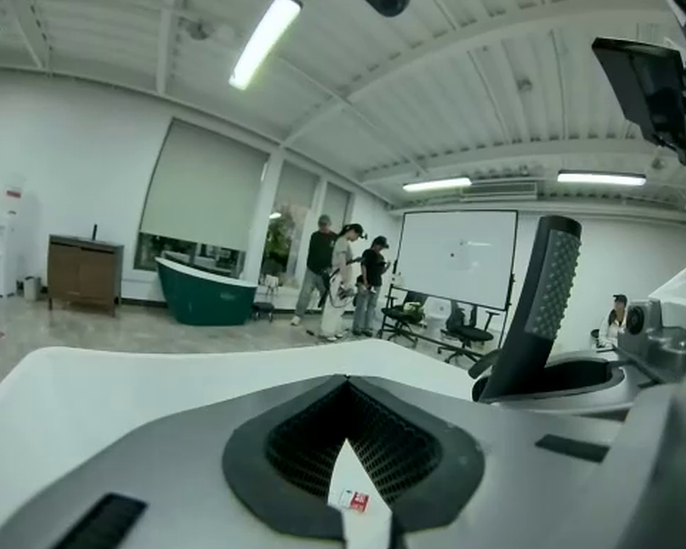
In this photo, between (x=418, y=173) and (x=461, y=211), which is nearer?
(x=461, y=211)

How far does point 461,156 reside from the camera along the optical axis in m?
2.52

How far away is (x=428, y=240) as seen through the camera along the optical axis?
2.10 meters

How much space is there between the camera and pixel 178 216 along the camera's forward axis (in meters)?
2.39

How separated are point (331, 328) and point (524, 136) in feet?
11.11

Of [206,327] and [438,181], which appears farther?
[438,181]

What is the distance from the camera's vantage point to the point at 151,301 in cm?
224.2

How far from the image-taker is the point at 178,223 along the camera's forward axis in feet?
7.91

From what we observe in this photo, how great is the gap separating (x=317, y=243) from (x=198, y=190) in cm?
181.4

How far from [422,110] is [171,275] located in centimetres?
327.4

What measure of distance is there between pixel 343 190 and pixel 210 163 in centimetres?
244.4

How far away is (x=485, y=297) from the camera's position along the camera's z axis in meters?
1.64

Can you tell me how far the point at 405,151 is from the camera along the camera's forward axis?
2834 millimetres

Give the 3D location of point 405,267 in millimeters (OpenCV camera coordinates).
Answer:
(673, -76, 2248)

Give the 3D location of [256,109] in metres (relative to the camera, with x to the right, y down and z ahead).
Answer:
(-1.168, -2.220, 2.333)

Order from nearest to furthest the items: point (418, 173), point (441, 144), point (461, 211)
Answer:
point (461, 211) → point (441, 144) → point (418, 173)

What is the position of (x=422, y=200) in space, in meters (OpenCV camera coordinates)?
(1.740, -1.617, 4.373)

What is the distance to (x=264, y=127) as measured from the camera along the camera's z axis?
2.63 metres

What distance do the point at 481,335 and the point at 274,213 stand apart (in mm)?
3441

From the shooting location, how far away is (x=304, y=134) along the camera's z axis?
289.8 centimetres

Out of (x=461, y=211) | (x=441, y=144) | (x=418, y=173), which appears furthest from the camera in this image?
(x=418, y=173)

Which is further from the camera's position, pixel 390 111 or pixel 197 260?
pixel 197 260

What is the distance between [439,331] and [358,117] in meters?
3.50
